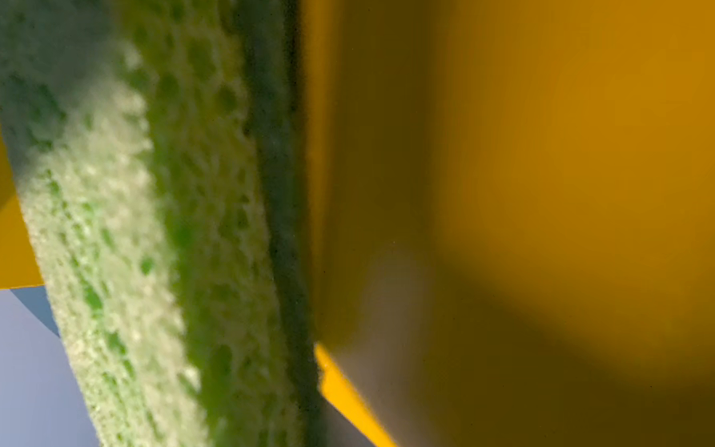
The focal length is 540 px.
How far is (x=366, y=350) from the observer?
4.89 inches

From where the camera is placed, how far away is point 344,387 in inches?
5.33

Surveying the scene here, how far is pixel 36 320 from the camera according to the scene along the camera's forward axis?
519mm

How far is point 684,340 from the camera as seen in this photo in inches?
2.52

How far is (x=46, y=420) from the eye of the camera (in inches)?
21.42

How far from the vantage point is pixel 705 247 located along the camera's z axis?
6.1 centimetres

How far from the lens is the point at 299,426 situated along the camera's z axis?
8.3cm

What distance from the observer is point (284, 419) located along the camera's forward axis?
3.15 inches

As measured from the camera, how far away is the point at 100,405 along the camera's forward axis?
104 mm
